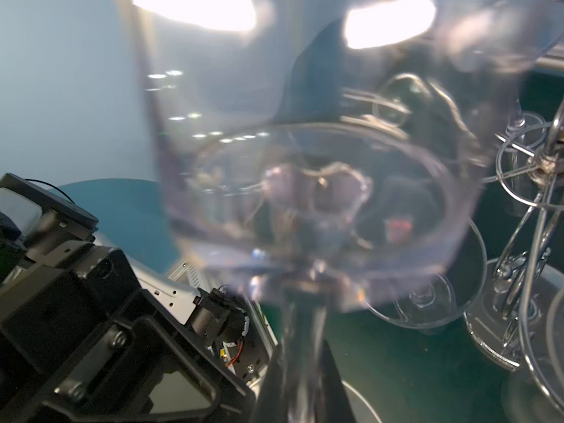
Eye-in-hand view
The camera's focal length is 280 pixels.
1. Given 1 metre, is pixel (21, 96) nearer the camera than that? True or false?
true
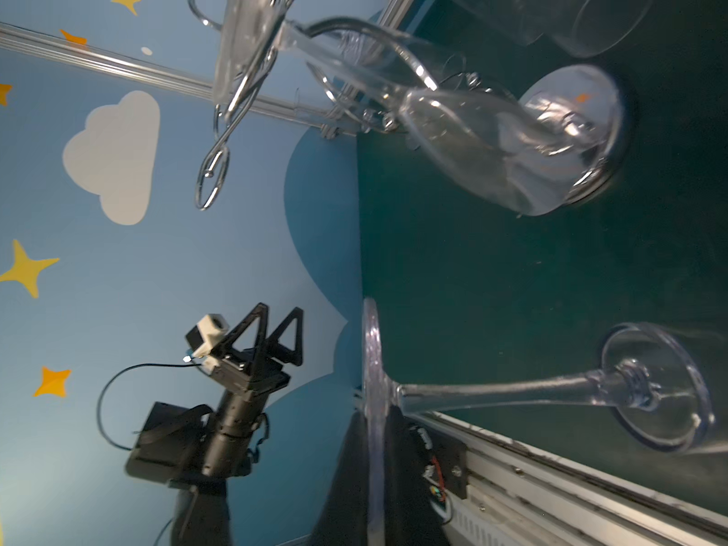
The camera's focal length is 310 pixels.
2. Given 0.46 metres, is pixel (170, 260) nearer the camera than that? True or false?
false
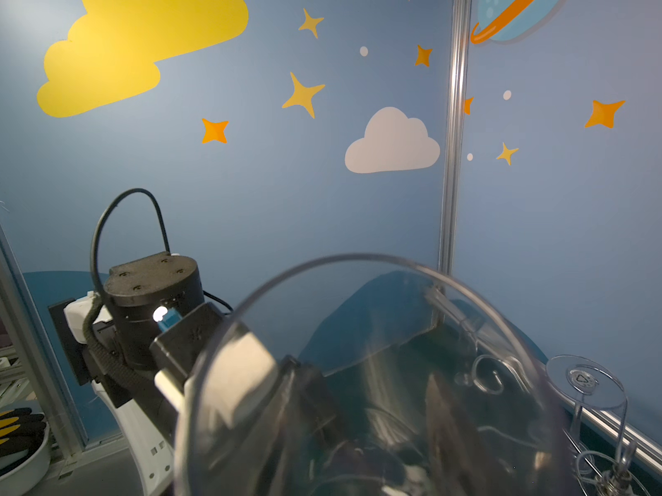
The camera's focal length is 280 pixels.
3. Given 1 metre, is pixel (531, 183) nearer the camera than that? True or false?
true
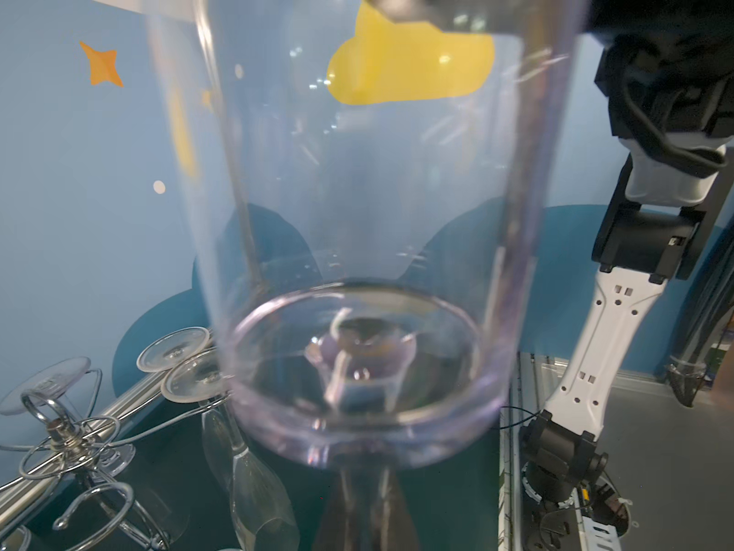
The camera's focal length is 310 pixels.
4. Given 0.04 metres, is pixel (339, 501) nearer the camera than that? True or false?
false
